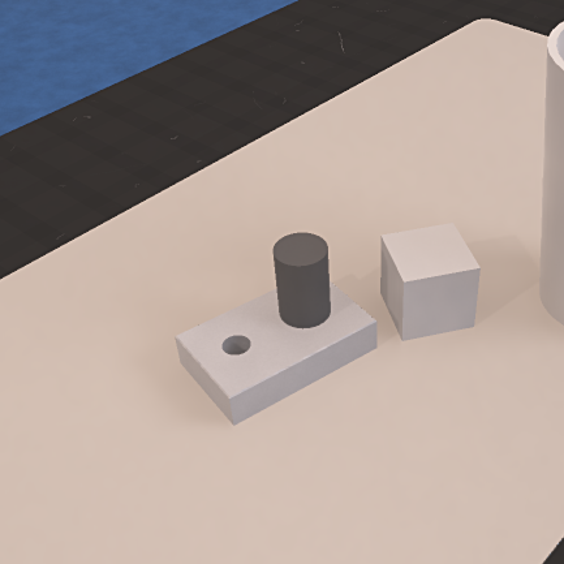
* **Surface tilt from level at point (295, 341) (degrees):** 0
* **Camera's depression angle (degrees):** 39
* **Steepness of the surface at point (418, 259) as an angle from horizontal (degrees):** 0
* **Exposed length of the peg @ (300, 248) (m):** 0.030
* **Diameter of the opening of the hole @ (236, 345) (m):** 0.011
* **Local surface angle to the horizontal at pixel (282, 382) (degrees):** 90
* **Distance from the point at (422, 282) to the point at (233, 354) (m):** 0.076
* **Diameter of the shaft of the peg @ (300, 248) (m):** 0.020
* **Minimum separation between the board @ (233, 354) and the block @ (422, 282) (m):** 0.011
